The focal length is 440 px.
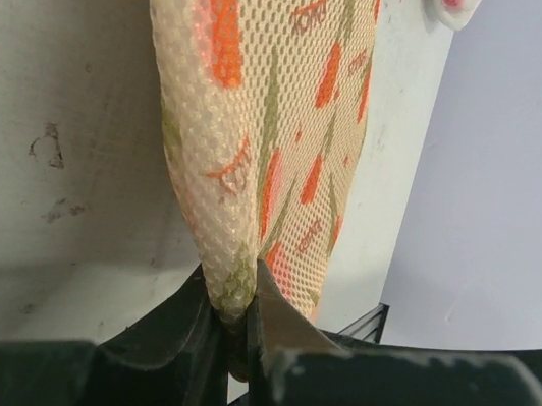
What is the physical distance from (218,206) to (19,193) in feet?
0.22

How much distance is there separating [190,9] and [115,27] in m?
0.07

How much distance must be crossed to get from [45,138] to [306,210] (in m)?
0.10

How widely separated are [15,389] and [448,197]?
0.74m

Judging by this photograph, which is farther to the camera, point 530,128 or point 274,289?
point 530,128

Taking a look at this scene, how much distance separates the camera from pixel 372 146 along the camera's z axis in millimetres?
437

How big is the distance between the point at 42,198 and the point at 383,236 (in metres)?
0.51

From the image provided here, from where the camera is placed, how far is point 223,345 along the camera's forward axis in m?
0.11

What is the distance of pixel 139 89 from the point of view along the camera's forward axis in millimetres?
156

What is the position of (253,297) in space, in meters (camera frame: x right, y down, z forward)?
(-0.004, 0.023, 0.108)

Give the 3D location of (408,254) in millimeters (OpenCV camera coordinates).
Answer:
(224, 86, 732)

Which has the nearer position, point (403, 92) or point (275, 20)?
point (275, 20)

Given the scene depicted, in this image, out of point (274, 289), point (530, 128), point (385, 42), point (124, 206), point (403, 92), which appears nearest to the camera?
point (274, 289)

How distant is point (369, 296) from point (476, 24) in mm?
463

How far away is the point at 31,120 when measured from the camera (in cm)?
12.3

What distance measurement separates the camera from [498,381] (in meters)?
0.03

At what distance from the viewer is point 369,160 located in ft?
1.44

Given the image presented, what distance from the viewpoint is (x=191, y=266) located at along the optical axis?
21.1 cm

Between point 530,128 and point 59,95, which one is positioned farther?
point 530,128

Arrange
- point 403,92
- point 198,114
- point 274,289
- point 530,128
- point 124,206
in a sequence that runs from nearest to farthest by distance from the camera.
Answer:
point 198,114 → point 274,289 → point 124,206 → point 403,92 → point 530,128

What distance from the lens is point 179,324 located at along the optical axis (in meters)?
0.09

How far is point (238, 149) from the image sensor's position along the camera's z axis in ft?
0.31

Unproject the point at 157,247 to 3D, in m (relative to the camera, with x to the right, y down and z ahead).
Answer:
(-0.049, 0.019, 0.186)
